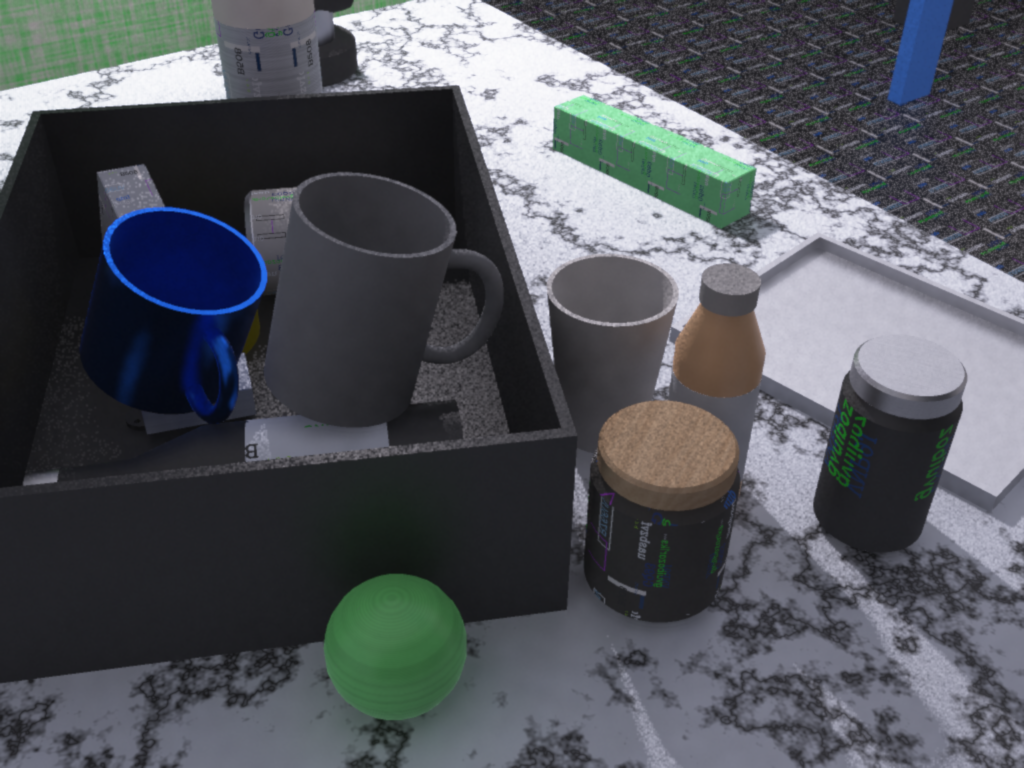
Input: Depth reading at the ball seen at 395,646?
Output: Around 48.4 centimetres.
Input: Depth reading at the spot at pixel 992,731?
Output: Around 52.2 centimetres.
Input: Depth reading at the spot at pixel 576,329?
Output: Around 61.2 centimetres.
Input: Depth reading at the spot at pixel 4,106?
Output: Around 105.9 centimetres.
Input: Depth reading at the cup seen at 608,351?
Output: Around 61.4 centimetres.
